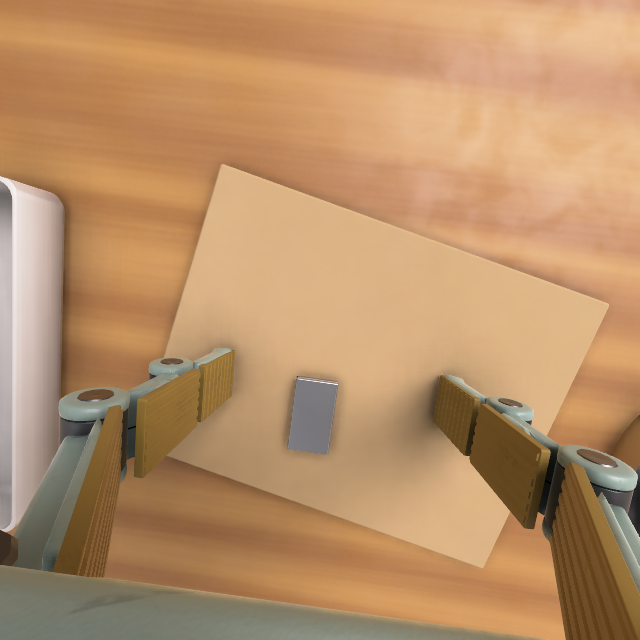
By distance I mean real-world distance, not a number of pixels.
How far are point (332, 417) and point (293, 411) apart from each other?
26 millimetres

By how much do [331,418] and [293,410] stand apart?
2.5 cm

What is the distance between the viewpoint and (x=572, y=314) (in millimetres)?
195

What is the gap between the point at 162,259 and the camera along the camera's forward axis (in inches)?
8.23

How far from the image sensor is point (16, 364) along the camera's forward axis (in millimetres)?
186

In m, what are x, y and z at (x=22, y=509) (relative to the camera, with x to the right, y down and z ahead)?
(-0.193, 0.123, 0.202)

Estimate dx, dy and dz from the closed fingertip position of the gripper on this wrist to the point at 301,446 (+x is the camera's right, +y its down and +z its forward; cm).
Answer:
(-2.1, 3.9, 1.1)

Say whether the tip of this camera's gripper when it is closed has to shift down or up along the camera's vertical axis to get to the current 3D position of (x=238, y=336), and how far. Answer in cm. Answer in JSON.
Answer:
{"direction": "up", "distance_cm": 3.4}

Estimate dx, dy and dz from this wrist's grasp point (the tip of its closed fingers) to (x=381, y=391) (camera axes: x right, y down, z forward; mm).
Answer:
(32, 3, 11)

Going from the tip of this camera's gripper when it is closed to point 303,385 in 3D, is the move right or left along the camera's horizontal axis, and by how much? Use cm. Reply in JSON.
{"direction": "left", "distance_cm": 2.0}

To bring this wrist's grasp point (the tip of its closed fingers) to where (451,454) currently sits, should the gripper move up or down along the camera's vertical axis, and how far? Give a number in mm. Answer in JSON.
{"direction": "down", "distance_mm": 46}

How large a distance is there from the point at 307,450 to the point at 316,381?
4.8cm

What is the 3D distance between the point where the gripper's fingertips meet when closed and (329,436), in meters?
0.03

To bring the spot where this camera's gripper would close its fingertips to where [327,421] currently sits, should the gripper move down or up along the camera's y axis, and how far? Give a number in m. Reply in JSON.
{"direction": "down", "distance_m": 0.022}

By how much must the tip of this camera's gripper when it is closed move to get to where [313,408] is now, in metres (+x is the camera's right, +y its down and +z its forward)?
(-0.013, 0.013, 0.008)

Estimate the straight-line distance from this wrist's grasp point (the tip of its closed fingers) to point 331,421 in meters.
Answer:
0.02

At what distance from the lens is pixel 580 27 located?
0.18 m

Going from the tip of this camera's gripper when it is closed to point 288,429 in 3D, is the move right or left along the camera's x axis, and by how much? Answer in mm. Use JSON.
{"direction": "left", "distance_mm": 30}

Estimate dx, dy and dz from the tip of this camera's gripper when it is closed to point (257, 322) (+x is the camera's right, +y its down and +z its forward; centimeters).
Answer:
(-5.0, -4.3, 0.9)

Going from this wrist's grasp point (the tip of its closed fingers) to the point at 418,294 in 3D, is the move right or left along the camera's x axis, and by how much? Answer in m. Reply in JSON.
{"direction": "right", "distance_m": 0.054}
